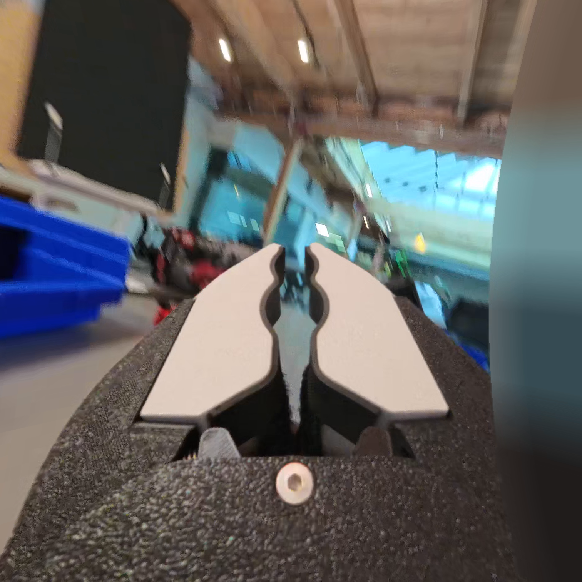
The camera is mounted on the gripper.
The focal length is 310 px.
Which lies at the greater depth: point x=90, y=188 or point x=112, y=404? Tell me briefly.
Farther: point x=90, y=188
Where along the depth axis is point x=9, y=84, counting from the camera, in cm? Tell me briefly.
About 40.4 centimetres from the camera.
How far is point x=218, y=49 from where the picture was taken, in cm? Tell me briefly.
Point x=218, y=49 sits about 445.3 centimetres away.
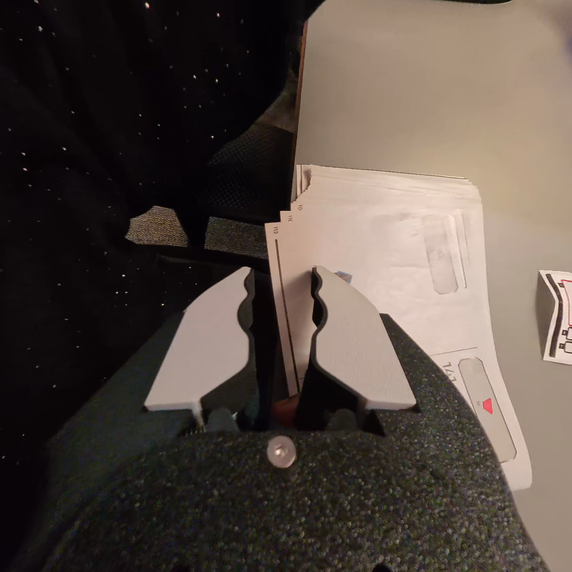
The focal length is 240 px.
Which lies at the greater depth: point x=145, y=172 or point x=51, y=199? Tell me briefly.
Farther: point x=145, y=172
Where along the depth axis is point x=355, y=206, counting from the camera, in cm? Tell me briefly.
About 16.0 centimetres from the camera.
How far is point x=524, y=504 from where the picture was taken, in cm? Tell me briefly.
Point x=524, y=504 sits about 14.8 centimetres away.
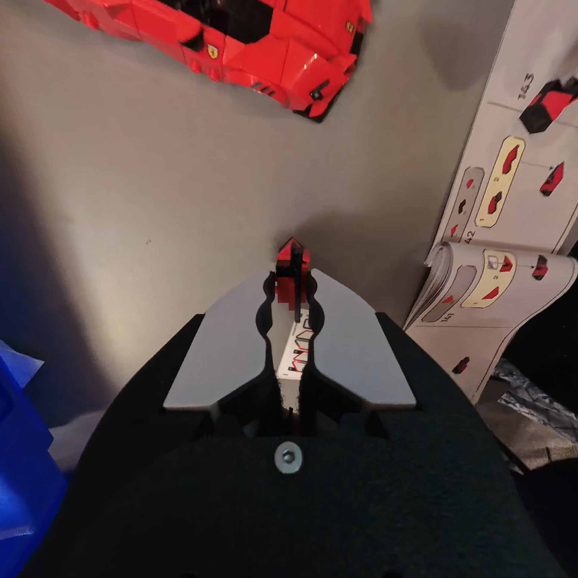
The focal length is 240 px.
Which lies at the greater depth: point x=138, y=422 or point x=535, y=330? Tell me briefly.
Farther: point x=535, y=330
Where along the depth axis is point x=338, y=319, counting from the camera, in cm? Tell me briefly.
About 9.1 centimetres from the camera.
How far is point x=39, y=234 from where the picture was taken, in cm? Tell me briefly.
Point x=39, y=234 sits about 12.8 centimetres away.
